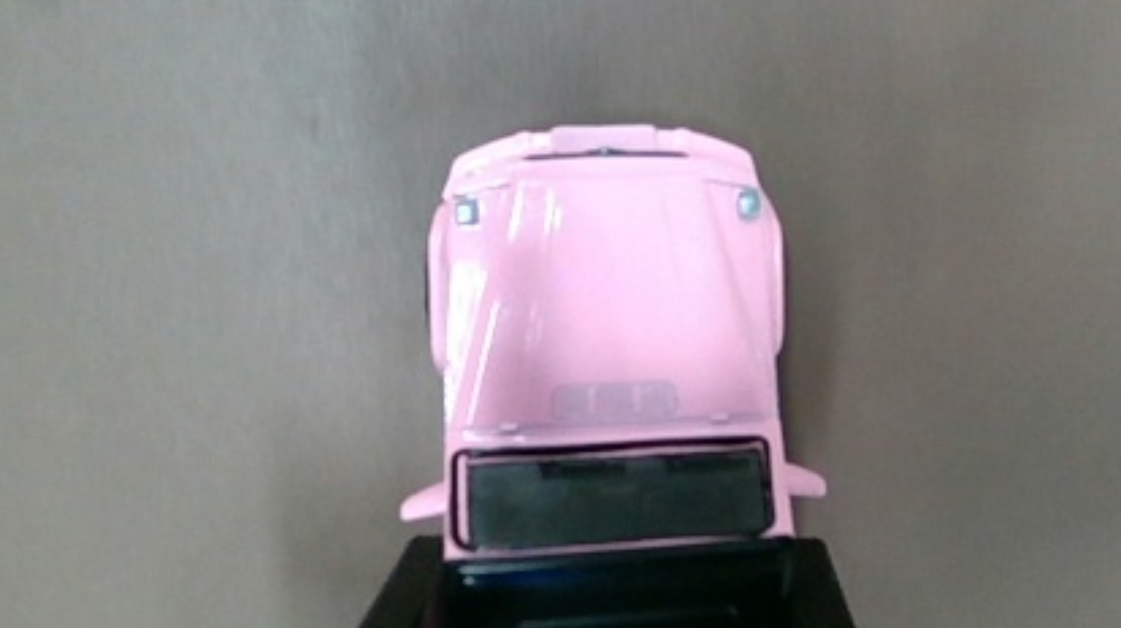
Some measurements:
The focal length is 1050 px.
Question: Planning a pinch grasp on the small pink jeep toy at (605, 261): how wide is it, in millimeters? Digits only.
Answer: 48

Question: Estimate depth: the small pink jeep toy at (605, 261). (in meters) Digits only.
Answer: 0.140

